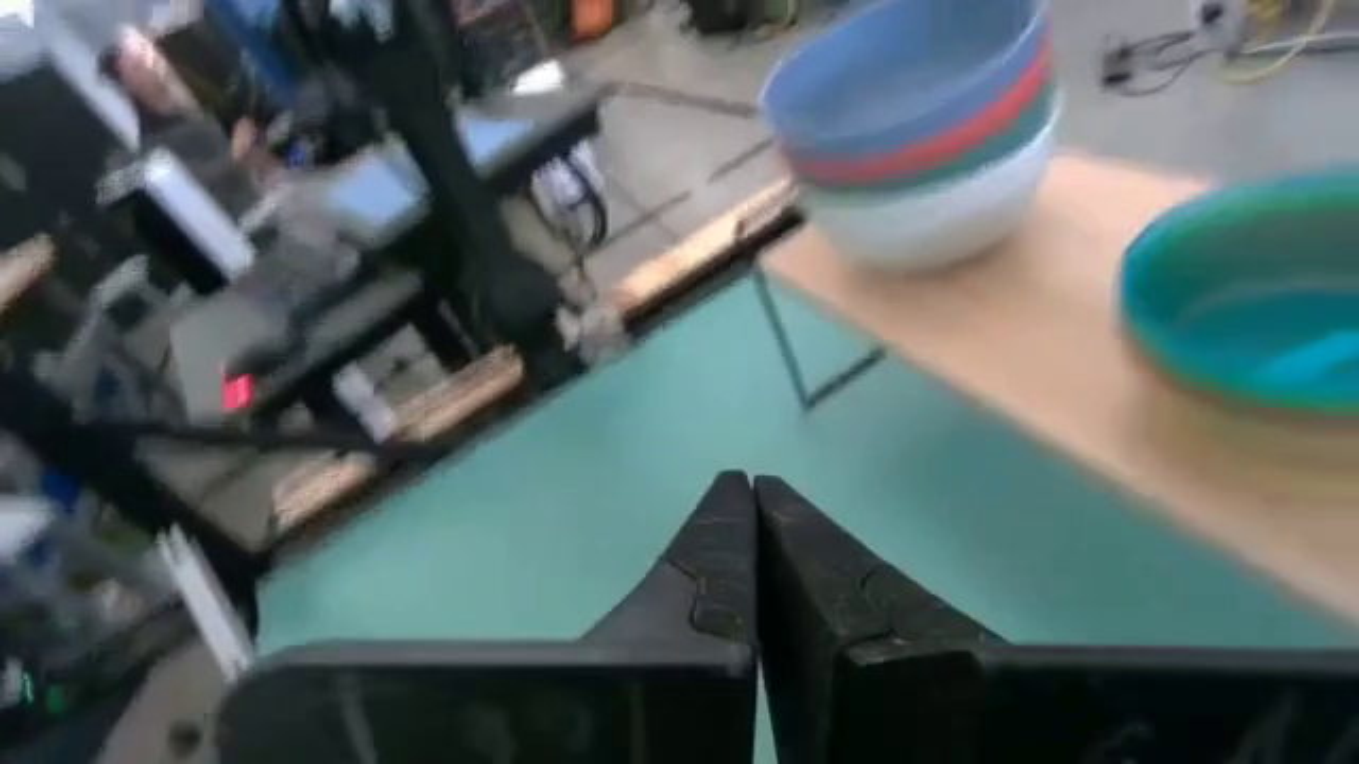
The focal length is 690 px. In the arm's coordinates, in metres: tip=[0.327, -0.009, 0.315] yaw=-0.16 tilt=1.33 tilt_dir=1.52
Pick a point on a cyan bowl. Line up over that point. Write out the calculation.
Cyan bowl: pixel (1253, 319)
Where the gripper would land: below the image
Gap right in the image ≈ 0.179 m
Gap up in the image ≈ 0.171 m
Image right, in the arm's axes = (cos(yaw), sin(yaw)) = (cos(-0.16), sin(-0.16)) = (0.987, -0.159)
Image up, in the arm's axes = (-sin(yaw), cos(yaw)) = (0.159, 0.987)
Move = gap right × image right + gap up × image up = 0.179 × (0.987, -0.159) + 0.171 × (0.159, 0.987) = (0.204, 0.140) m
New position = tip + move = (0.327, -0.009) + (0.204, 0.140) = (0.531, 0.131) m
Length of the move = √(0.204² + 0.140²) = 0.247 m
Lined up to begin with (within 0.02 m)? 0.247 ≥ 0.02, so no
